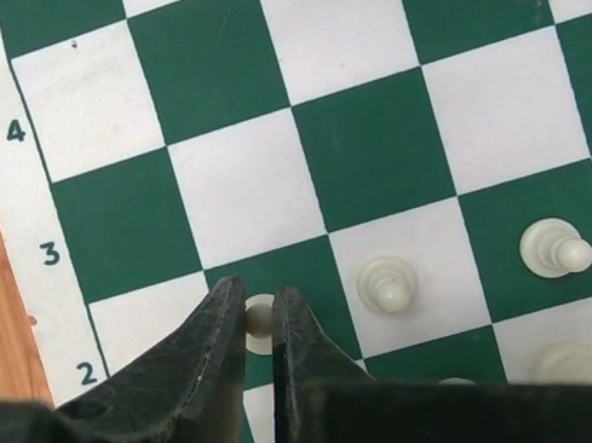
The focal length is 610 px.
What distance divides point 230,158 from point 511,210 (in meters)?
0.079

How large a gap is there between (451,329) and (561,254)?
0.036m

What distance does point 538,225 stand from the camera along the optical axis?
0.546 feet

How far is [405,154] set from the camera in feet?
0.557

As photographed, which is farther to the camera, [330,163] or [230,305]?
[330,163]

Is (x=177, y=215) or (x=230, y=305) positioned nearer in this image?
(x=230, y=305)

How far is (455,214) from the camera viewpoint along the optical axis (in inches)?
6.69

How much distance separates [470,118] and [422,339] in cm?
6.3

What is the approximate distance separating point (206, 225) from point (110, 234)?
0.028m

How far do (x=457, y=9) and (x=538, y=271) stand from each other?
7.4cm

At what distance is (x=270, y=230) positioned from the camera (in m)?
0.174

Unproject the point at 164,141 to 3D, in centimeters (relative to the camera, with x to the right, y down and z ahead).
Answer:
(-3.7, -2.3, 17.4)

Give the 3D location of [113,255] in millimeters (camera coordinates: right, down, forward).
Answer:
(-53, 10, 177)

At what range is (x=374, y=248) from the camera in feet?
0.565

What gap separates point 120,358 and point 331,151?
87 millimetres

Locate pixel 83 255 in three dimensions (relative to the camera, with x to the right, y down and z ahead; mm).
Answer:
(-62, 10, 178)

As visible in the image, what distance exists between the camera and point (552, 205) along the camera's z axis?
168mm

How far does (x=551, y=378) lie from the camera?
0.549ft

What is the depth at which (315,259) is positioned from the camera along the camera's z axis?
0.173 meters

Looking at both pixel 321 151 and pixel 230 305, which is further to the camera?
pixel 321 151

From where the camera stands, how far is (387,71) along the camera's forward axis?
169 millimetres
